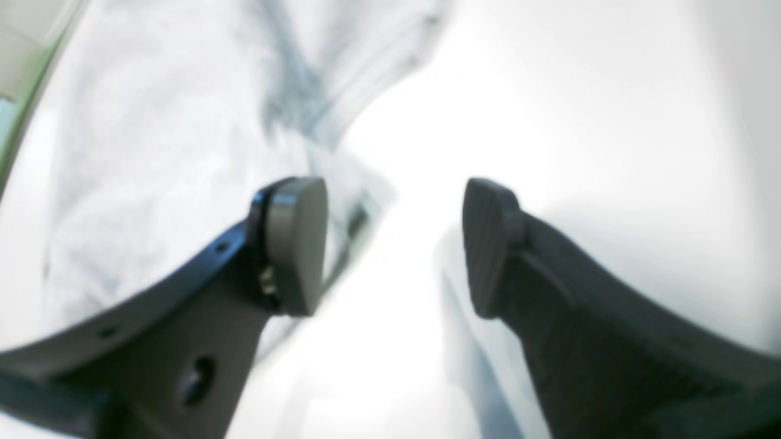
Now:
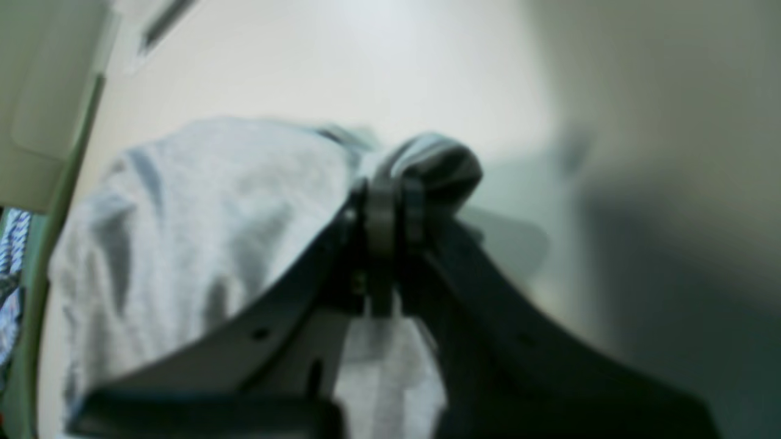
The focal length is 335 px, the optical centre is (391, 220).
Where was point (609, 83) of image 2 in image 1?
[761, 24]
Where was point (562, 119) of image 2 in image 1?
[709, 50]
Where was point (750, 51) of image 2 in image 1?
out of view
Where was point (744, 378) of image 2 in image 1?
out of view
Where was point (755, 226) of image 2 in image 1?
out of view
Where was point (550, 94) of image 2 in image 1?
[698, 25]
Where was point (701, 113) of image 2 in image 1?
out of view
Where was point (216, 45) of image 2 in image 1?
out of view
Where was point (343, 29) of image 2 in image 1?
out of view
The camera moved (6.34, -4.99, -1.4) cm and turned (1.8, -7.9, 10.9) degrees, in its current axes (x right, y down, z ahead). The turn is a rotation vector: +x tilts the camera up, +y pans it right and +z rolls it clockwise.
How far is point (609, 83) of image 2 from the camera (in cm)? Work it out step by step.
Match in image 1: (761, 24)
Lens distortion: too large to triangulate
Estimated depth ≈ 12.4 cm
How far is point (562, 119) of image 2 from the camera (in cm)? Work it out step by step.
Match in image 1: (709, 50)
Lens distortion: small
Without the rotation = (709, 50) rotated by (-1.8, 7.9, -10.9) degrees = (757, -30)
Disparity in x = 757 - 562 = 195 px
Pixels from centre = 757 - 391 = 366 px
Depth = (focal length * move right - pixels from centre * move ahead) / disparity = (335 * 6.34 - 366 * (-1.4)) / 195 = (2123.9 - (-512.4)) / 195 = 2636.3 / 195 = 13.5 cm
